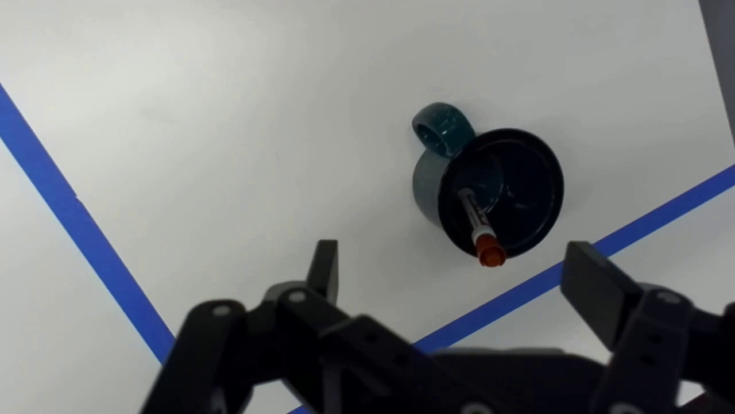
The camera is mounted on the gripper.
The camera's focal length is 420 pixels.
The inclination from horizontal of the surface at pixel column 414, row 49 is 0 deg.
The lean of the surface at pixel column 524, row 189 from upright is 7 deg.
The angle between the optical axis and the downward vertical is 16 deg.
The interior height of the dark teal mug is 0.078 metres.
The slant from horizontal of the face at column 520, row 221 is 84 deg.
